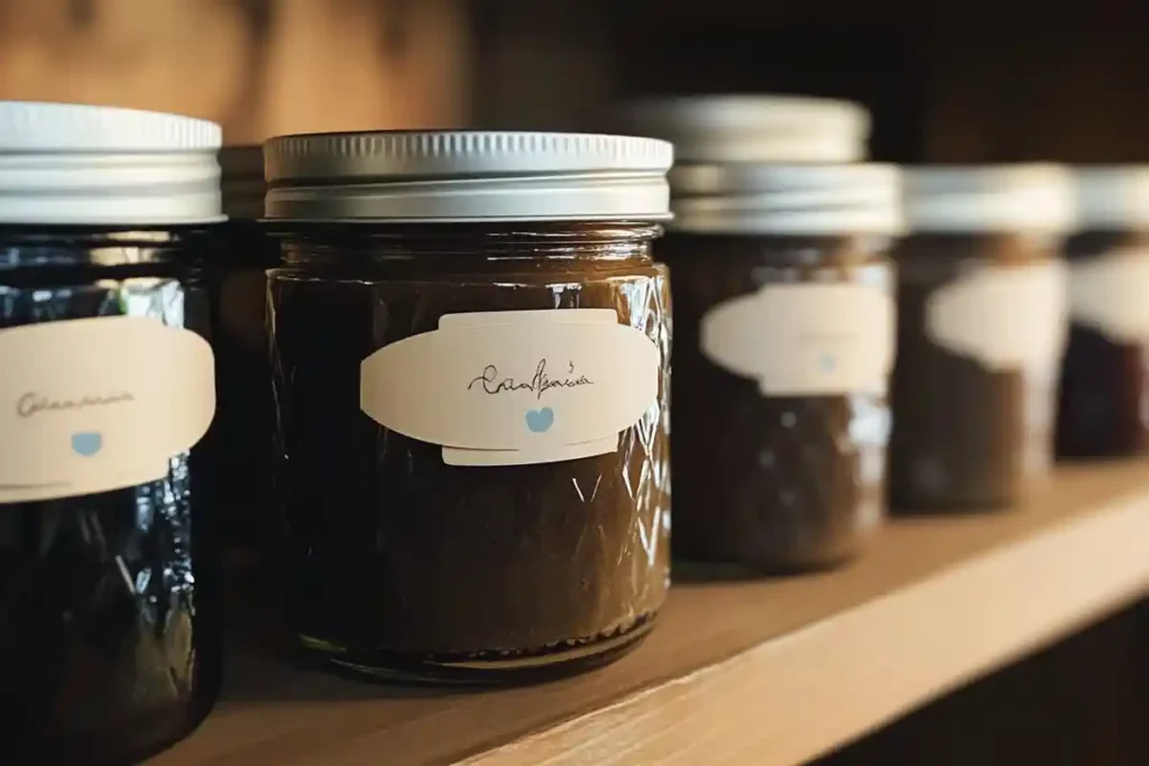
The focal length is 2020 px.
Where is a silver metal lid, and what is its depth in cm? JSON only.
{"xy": [467, 176], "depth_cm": 35.2}
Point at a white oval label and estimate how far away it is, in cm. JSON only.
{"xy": [514, 385], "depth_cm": 35.2}
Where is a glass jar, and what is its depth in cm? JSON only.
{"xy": [472, 398], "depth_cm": 35.1}
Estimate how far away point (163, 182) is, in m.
0.33
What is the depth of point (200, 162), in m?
0.34
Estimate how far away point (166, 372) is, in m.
0.33
